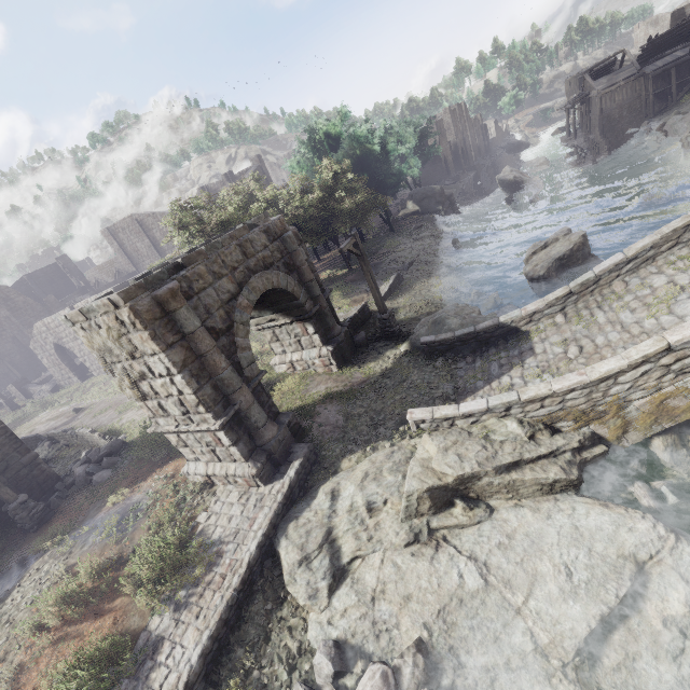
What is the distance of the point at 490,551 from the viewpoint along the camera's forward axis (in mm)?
6902

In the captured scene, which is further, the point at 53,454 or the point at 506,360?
the point at 53,454

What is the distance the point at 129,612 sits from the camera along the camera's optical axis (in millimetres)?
7707

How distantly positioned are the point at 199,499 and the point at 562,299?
39.8ft

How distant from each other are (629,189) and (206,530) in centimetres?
3731

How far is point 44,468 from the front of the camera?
14.1 metres

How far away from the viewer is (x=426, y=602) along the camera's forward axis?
6484 mm

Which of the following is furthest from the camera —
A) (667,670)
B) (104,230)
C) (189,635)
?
(104,230)

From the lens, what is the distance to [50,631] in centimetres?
783

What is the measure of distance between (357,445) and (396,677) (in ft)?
17.0

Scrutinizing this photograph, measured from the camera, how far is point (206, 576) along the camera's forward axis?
7.83 meters

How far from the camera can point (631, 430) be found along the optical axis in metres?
7.63

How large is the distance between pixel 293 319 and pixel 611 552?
10824 millimetres

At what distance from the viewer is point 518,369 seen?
32.2 feet

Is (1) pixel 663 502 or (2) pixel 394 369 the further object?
(2) pixel 394 369

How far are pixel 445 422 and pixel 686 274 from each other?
6.54 meters

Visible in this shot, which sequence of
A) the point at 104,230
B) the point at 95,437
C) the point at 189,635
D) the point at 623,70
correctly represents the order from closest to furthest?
the point at 189,635 < the point at 95,437 < the point at 104,230 < the point at 623,70

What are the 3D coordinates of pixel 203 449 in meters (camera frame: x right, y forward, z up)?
(-4.05, 9.84, -2.97)

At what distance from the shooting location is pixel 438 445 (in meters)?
8.32

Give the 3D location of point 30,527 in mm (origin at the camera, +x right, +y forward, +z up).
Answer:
(-10796, 11852, -6278)

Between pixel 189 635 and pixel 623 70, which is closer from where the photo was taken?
pixel 189 635

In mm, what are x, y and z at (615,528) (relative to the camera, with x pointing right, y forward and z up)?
(5045, 6445, -3434)

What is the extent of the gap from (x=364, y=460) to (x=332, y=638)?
3947mm
